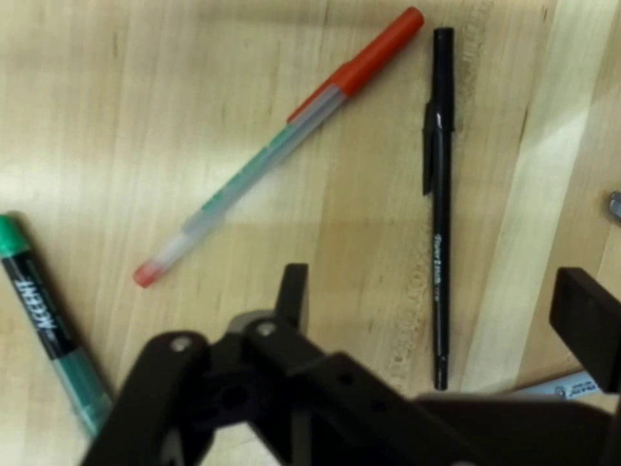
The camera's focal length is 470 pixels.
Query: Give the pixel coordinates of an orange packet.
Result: Orange packet not found.
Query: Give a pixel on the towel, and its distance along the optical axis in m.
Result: No towel visible.
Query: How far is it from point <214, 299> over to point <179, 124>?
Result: 0.074 meters.
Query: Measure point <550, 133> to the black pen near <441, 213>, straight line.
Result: 0.062 meters.
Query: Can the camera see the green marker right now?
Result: Yes.
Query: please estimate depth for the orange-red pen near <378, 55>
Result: 0.182 meters.
